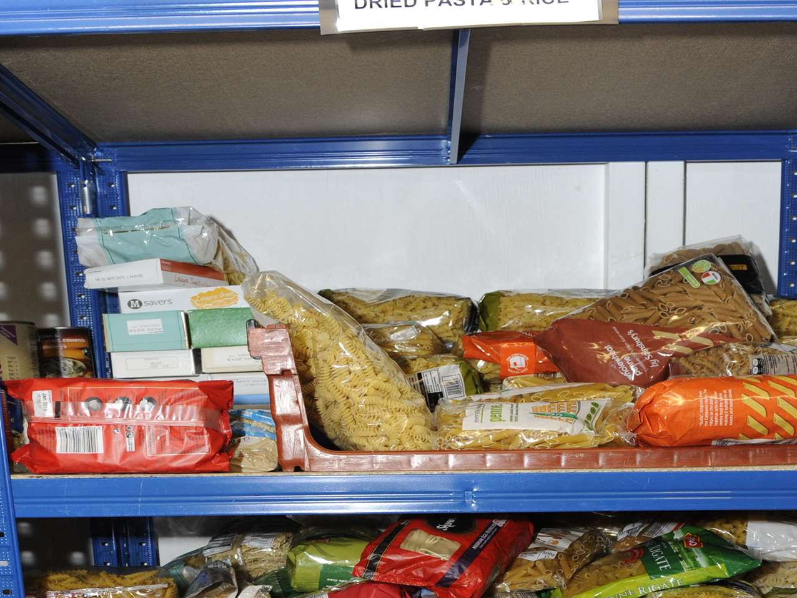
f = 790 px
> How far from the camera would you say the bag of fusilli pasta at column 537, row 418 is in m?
0.891
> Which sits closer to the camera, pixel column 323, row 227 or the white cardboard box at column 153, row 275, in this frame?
white cardboard box at column 153, row 275
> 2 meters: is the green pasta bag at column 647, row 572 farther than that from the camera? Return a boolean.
False
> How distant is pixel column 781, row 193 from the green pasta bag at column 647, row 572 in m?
0.708
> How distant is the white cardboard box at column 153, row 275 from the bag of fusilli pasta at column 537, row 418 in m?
0.546
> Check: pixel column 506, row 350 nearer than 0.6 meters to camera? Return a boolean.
False
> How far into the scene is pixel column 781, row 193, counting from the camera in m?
1.297
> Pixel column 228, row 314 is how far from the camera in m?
1.087
